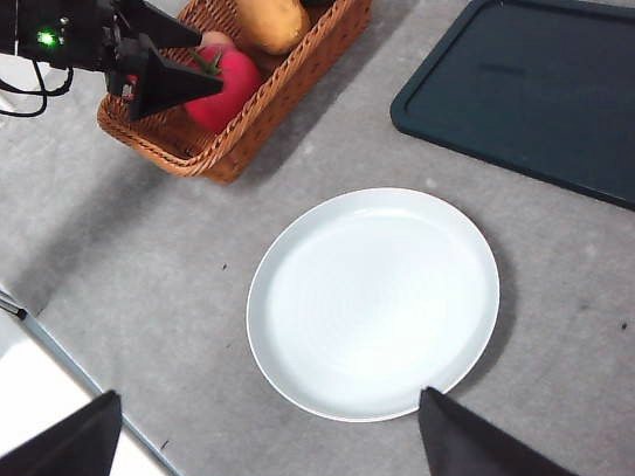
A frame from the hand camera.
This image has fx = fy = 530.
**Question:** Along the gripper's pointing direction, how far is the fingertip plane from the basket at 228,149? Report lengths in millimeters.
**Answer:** 364 mm.

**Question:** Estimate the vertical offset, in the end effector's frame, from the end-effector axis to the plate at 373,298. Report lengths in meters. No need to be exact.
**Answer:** 0.09 m down.

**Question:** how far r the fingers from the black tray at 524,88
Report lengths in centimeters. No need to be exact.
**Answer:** 40 cm.

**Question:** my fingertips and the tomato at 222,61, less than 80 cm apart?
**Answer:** Yes.

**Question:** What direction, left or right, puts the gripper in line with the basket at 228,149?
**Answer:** Left.

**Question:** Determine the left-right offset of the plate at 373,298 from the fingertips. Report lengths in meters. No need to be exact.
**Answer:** 0.08 m to the right.

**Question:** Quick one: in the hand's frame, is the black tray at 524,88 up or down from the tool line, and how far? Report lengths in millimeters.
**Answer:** 61 mm up.

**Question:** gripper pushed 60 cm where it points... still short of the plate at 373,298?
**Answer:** No.

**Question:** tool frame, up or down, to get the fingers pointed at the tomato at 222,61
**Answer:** Up.

